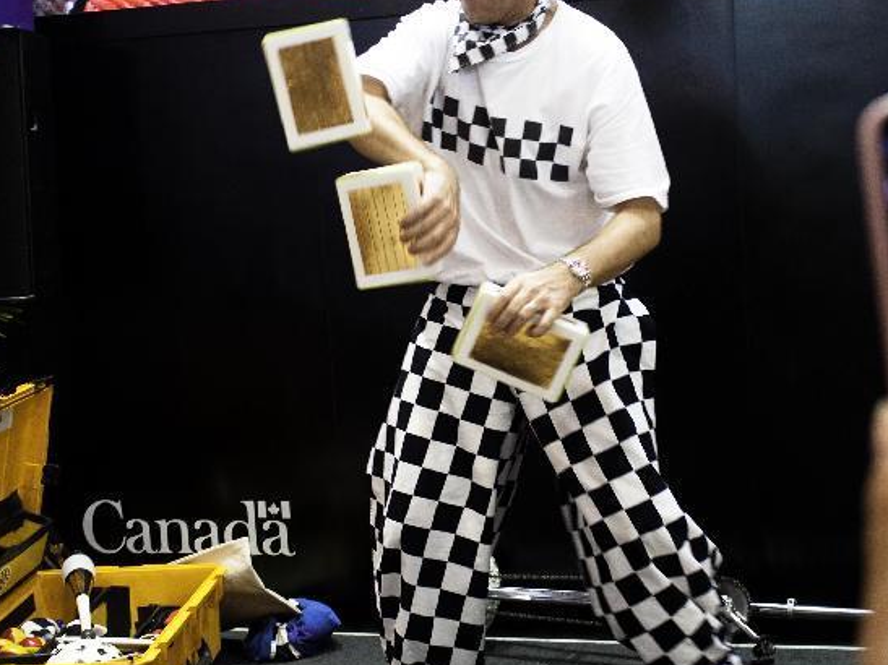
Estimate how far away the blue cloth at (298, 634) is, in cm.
379.3
